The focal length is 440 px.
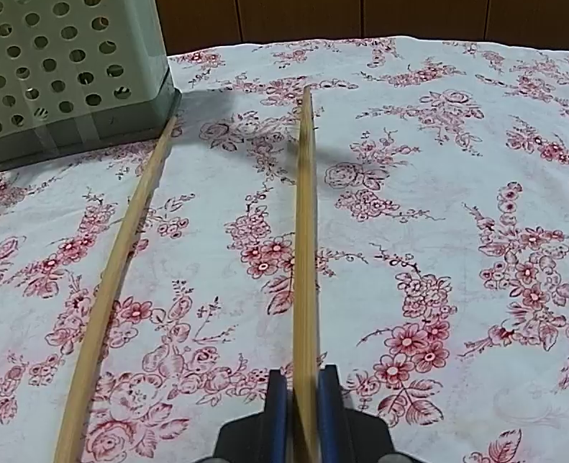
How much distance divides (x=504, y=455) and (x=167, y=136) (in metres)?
0.219

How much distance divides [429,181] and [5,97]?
0.240 m

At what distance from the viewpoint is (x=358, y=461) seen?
8.0cm

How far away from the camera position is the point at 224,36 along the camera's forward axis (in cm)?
130.8

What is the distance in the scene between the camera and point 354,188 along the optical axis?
7.76 inches

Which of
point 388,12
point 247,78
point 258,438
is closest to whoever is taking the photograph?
point 258,438

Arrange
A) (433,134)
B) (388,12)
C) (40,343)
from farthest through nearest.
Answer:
1. (388,12)
2. (433,134)
3. (40,343)

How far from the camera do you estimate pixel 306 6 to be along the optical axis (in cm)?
124.0

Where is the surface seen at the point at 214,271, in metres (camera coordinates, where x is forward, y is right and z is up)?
(0.167, -0.027, -0.015)

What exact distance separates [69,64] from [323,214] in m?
0.159

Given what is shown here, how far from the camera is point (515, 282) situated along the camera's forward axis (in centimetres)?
14.9

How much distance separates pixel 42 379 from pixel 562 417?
17.8cm

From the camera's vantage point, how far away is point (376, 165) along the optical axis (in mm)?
208

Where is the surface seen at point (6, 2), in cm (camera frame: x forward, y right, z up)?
(17.3, -14.3, 12.2)

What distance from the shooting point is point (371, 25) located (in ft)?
4.208

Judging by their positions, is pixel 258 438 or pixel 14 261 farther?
pixel 14 261

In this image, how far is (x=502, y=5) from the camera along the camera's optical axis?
118.7 centimetres

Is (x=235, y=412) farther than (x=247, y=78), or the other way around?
(x=247, y=78)

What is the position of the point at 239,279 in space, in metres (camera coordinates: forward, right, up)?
(0.164, -0.017, -0.018)

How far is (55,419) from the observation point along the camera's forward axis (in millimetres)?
126

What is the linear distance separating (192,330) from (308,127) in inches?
5.21

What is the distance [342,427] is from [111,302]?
107 millimetres

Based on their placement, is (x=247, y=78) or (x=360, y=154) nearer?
(x=360, y=154)
